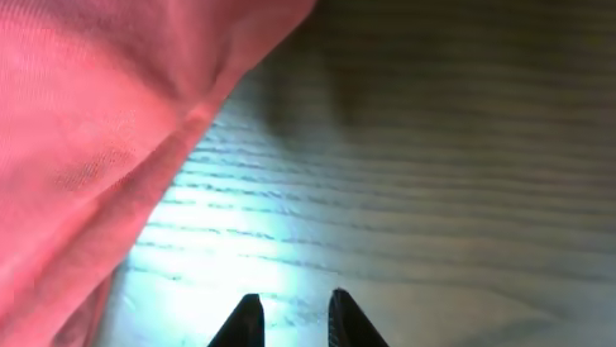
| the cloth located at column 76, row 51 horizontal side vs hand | left |
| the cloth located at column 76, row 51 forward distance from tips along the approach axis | 0.040 m |
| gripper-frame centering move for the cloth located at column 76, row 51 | 0.058 m to the left / 0.056 m up |
